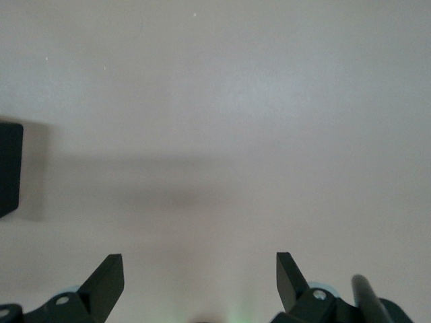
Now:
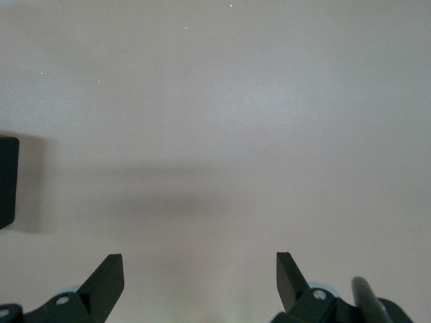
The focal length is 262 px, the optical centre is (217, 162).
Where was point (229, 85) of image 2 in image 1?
[237, 75]
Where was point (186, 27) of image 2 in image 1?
[195, 15]
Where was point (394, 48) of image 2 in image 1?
[406, 40]
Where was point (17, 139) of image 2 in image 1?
[21, 126]
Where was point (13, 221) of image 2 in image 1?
[16, 208]
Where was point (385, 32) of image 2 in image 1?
[397, 24]
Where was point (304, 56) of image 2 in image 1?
[314, 47]
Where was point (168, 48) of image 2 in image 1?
[176, 36]
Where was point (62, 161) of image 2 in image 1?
[67, 149]
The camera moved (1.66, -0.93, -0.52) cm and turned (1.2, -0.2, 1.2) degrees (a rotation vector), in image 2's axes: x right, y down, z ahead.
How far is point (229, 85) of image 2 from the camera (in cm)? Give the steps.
In image 1: (237, 75)
Lens distortion: small
Corrected for the turn = (237, 75) rotated by (-1.2, 0.2, -1.2) degrees = (236, 81)
Parallax in x = 236 - 229 = 7 px, too small to triangulate
Depth by eye ≈ 61.2 cm
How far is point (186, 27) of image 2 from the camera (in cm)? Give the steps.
In image 1: (195, 15)
Lens distortion: small
Corrected for the turn = (195, 15) rotated by (-1.2, 0.2, -1.2) degrees = (193, 23)
Parallax in x = 193 - 186 = 7 px, too small to triangulate
Depth by eye ≈ 59.7 cm
